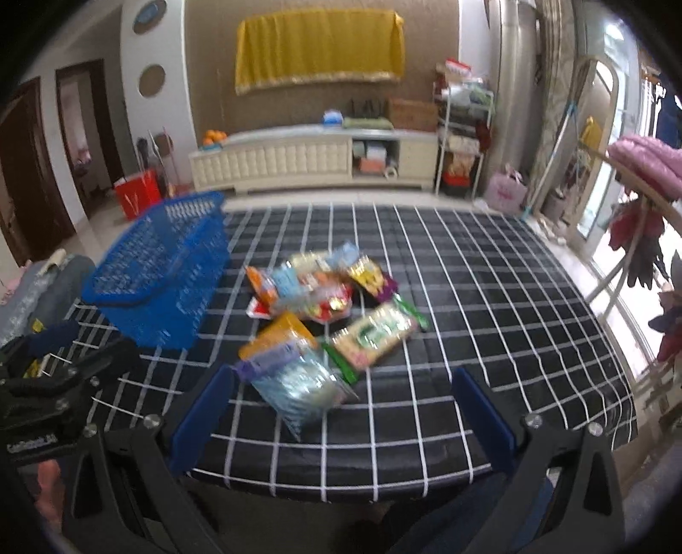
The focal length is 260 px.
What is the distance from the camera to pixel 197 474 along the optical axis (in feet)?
0.654

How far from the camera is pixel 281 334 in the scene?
1.070 ft

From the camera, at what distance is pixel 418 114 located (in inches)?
55.02

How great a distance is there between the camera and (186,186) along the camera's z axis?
6.168 feet

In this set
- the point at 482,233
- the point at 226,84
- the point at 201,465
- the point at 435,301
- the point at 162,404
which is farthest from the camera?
the point at 226,84

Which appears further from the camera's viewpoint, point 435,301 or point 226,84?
point 226,84

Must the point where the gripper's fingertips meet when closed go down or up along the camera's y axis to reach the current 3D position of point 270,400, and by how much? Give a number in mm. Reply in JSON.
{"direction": "down", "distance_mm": 82}

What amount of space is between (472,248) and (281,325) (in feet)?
1.323

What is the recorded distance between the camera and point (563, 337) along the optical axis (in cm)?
31.7

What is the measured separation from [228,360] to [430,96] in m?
2.100

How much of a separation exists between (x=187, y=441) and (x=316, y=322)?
11.65 inches

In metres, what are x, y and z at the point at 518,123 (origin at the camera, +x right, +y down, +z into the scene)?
(1.230, -1.155, 1.229)

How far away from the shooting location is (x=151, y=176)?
1.527 m

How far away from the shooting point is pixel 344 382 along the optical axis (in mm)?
283

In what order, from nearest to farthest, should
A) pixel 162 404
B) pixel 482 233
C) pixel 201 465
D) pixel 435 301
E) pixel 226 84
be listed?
pixel 201 465, pixel 162 404, pixel 435 301, pixel 482 233, pixel 226 84

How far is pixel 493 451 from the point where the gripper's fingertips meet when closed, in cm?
8.4

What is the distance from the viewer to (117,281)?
316 millimetres

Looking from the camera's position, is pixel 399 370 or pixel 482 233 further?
pixel 482 233

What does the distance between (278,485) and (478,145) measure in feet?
6.314

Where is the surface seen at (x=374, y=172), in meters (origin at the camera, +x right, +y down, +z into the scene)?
(0.223, -0.805, 1.667)

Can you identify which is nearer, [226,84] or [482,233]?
[482,233]

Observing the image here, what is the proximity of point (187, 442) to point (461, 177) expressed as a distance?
77.16 inches

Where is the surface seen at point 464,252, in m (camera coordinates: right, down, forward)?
(0.245, -0.075, 0.477)

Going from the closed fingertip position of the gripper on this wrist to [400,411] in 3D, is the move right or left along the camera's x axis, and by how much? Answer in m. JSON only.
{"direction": "right", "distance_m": 0.065}

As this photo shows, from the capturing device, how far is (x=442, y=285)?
1.344 feet

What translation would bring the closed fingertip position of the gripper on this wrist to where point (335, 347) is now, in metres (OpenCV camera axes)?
(-0.009, 0.035, 0.188)

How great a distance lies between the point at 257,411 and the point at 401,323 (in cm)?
21.2
